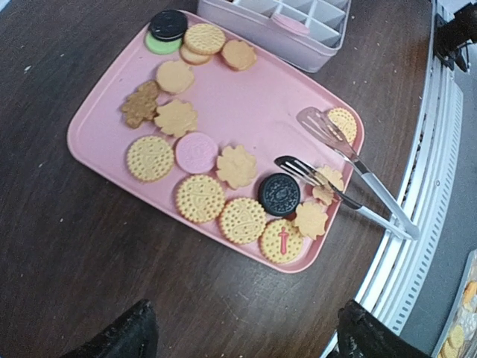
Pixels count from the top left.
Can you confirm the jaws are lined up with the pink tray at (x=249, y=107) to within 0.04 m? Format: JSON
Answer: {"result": false}
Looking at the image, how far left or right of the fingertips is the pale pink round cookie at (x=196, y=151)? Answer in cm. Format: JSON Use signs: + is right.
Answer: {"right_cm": -5.2}
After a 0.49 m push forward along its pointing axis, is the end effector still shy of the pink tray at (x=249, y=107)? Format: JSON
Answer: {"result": false}
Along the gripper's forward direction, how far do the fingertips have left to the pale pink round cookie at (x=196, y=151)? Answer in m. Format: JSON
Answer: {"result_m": 0.179}
